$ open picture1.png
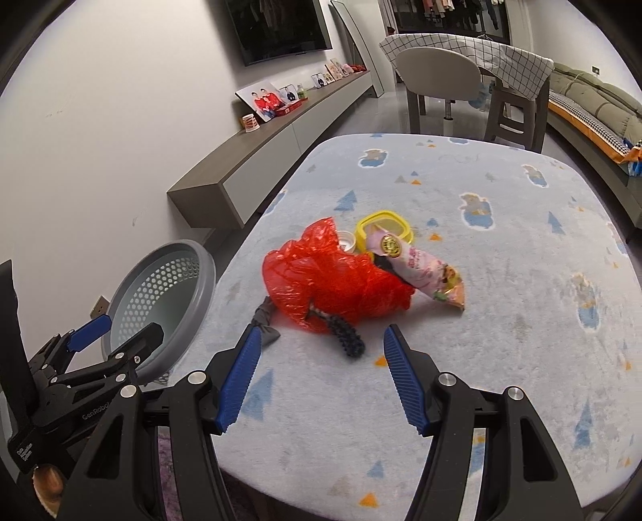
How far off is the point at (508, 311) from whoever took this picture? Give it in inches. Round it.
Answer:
8 in
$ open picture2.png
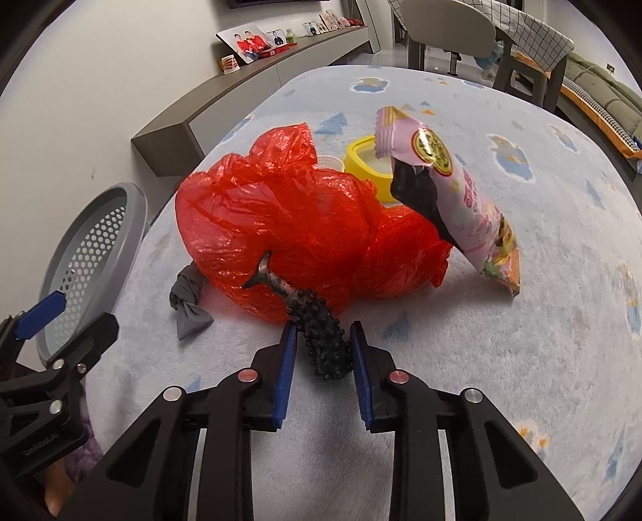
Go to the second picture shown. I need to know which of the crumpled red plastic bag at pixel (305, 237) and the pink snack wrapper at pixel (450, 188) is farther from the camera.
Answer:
the crumpled red plastic bag
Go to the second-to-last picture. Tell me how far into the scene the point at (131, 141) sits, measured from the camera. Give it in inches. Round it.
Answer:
23 in
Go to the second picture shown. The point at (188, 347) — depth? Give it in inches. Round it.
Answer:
5 in
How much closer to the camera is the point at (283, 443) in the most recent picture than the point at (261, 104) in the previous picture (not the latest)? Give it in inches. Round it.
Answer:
37 in
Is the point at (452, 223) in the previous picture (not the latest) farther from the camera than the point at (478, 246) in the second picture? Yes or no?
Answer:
yes
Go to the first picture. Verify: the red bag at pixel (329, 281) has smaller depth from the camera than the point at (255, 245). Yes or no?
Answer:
yes
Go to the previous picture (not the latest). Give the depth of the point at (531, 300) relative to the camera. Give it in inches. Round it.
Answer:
8 in
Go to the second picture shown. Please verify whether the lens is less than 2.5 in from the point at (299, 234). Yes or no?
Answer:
no
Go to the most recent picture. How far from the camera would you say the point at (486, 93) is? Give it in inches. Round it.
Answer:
11 in
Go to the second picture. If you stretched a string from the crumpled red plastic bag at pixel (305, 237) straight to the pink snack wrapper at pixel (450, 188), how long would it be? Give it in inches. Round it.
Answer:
3 in
